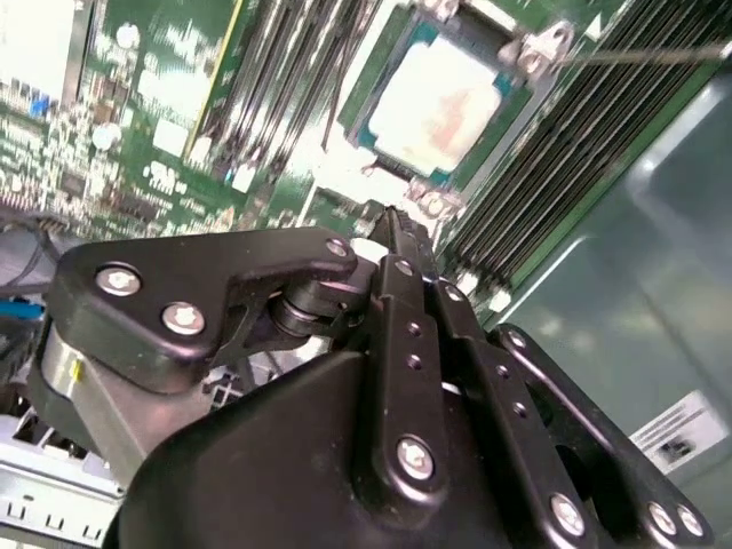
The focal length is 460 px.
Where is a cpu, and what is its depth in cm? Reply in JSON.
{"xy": [440, 98], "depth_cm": 18.1}
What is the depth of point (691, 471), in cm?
12.7
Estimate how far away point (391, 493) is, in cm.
5.9
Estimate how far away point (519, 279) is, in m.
0.235
